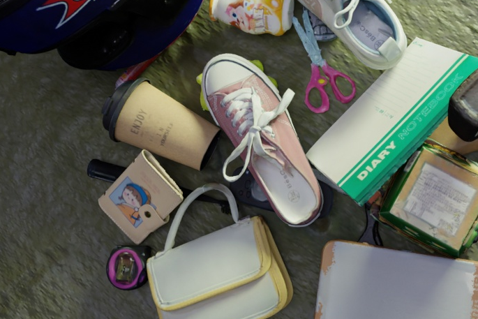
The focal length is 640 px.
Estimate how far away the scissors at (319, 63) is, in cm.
82.0
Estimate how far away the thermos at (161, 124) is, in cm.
83.3
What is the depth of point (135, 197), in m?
0.82
